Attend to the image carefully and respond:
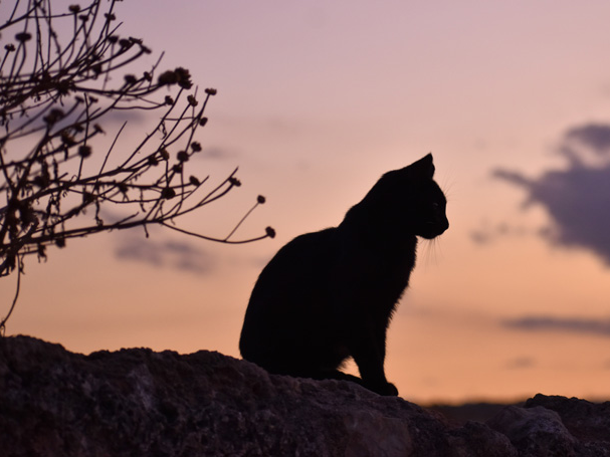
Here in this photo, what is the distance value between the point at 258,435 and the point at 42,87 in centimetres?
187

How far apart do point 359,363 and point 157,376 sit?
7.70ft

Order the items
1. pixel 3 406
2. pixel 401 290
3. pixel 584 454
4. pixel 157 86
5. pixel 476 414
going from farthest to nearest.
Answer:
pixel 476 414 > pixel 401 290 > pixel 584 454 > pixel 157 86 > pixel 3 406

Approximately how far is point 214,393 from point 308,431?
471 millimetres

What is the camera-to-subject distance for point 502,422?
15.1ft

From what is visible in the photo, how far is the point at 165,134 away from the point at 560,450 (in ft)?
9.04

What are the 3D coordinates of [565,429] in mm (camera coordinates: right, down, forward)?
(1500, 1159, 4540)

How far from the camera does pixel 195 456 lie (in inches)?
131

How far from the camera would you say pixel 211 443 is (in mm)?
3369

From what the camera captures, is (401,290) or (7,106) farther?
(401,290)

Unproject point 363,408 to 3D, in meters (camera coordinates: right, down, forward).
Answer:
(0.30, 0.91, 3.99)

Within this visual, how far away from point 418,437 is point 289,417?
2.45ft

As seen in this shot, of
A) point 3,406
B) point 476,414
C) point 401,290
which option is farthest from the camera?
point 476,414

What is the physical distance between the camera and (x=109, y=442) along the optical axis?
3.14 metres

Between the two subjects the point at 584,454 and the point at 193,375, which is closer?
the point at 193,375

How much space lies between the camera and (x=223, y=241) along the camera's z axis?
3525 mm

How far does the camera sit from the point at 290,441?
3.58 meters

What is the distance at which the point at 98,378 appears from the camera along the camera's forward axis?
10.7ft

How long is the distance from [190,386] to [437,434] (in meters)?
1.36

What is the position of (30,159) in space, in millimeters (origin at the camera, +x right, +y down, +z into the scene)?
(-1155, -292, 3327)

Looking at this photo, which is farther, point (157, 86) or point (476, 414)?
point (476, 414)

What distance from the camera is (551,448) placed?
431 cm

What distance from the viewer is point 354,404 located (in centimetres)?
404
